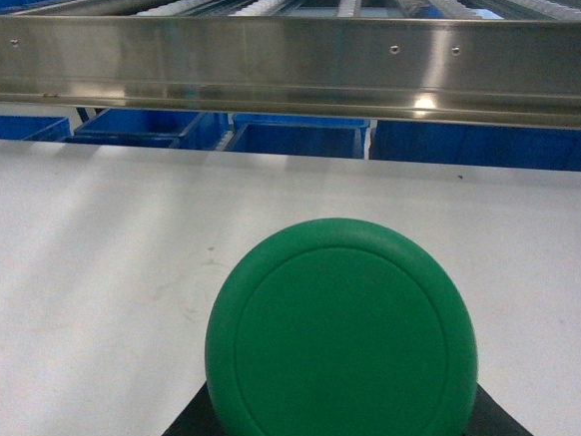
Depth order question: does pixel <348, 201> come after pixel <412, 322> going away from the camera? (yes/no)
=> yes
Tell me the distance between pixel <348, 201> and pixel <290, 196>. Answer in metres.
=> 0.066
Please tell me the depth of pixel <189, 178> as seen from the camera. Answer in metres.
=> 0.480
Could you estimate how far pixel <205, 284> is from the camera? Answer in metres.
=> 0.362
